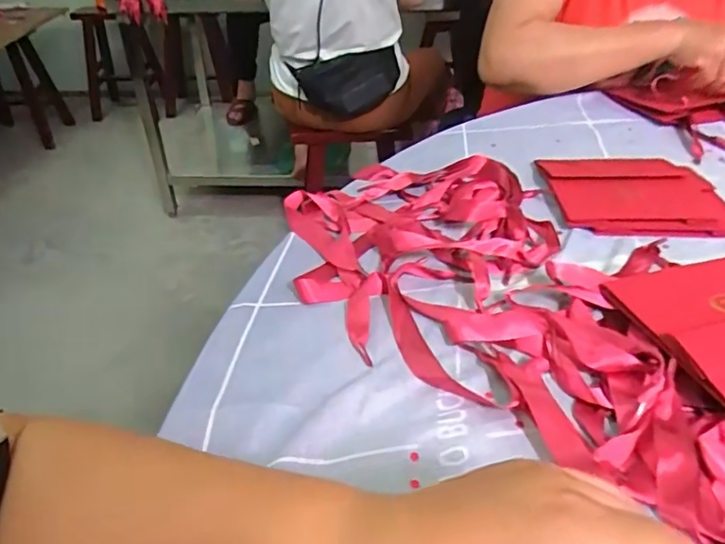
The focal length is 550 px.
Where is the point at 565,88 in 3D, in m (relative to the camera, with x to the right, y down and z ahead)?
(0.292, -0.265, 0.795)

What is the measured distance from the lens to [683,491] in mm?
317

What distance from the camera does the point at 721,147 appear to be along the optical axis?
0.67 meters

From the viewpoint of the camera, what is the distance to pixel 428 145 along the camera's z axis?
2.244ft

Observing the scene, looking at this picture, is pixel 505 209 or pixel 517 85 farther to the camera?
pixel 517 85

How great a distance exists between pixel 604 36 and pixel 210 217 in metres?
1.65

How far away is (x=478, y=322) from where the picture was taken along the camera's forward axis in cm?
40.7

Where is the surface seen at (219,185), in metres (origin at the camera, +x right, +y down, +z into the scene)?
(-0.567, -0.341, 2.154)

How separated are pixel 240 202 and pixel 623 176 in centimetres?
184.9

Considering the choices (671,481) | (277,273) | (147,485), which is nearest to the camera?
(147,485)

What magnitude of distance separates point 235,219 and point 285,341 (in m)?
1.81

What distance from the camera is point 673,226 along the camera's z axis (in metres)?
0.52

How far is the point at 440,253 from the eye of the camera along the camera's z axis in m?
0.49

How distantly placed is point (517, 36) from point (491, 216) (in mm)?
397

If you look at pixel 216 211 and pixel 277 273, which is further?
pixel 216 211

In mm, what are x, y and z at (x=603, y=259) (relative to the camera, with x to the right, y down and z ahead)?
(215, -11, 502)

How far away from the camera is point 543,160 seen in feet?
2.08

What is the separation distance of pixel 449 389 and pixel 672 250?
284 millimetres

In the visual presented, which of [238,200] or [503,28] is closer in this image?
[503,28]

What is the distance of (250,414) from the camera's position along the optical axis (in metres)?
0.36

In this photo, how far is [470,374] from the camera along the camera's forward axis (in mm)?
394

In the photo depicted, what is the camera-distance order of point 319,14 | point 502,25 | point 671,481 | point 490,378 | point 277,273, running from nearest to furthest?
point 671,481
point 490,378
point 277,273
point 502,25
point 319,14

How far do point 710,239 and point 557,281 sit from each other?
18.2 cm
